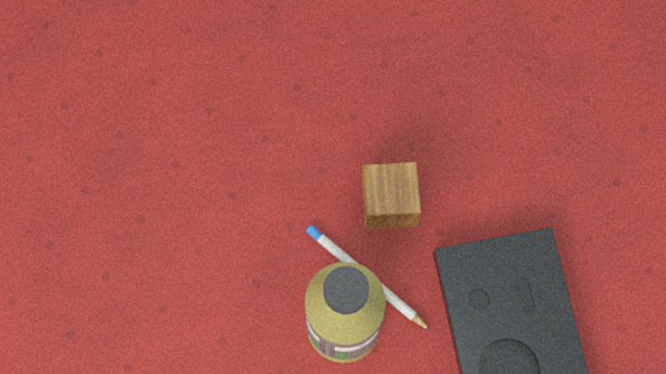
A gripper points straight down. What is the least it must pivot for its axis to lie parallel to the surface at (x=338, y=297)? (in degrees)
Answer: 90°
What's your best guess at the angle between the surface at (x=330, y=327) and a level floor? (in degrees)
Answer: 61°
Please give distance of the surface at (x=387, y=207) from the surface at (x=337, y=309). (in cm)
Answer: 13.8 cm
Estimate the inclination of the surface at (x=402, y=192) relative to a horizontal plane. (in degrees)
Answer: 0°
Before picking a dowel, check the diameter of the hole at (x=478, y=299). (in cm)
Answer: 1.7 cm
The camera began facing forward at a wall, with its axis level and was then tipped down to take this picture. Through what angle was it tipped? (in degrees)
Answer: 73°
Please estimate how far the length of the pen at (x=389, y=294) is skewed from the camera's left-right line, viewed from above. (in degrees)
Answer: 41°
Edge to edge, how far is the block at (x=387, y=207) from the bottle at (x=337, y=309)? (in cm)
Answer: 5.0 cm
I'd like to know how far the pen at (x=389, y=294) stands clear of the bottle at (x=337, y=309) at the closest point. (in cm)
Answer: 0.9 cm
